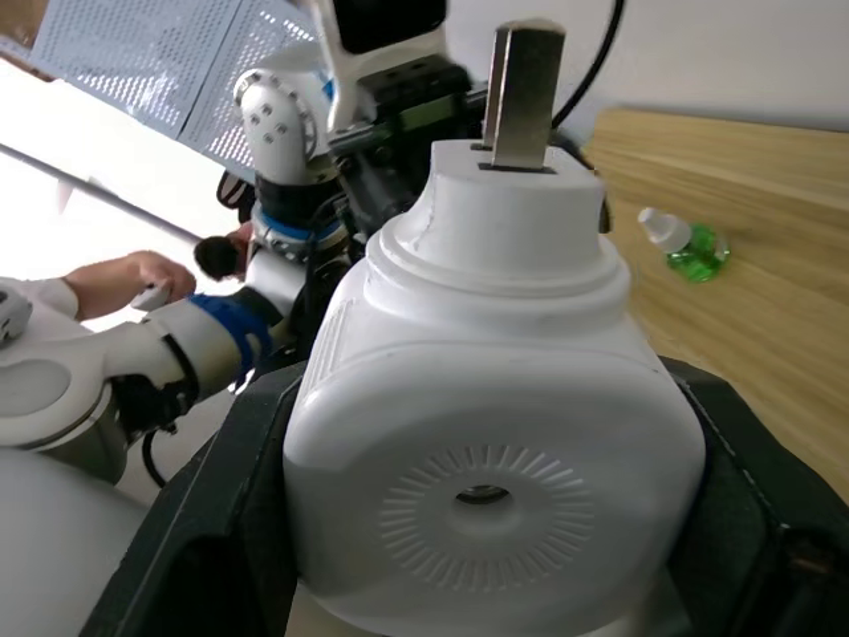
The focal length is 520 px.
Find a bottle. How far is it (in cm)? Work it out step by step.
Pixel: (697, 251)
Edge pixels: (640, 214), (720, 267)
Size in the image = sqrt((720 - 640)^2 + (267 - 214)^2) = 96 px
Actual size: about 8.6 cm
Distance = focal length * actual size / size in the image = 520 * 8.6 / 96 = 46.6 cm
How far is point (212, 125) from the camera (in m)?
1.06
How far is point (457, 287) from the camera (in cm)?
6.5
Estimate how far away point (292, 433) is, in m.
0.07
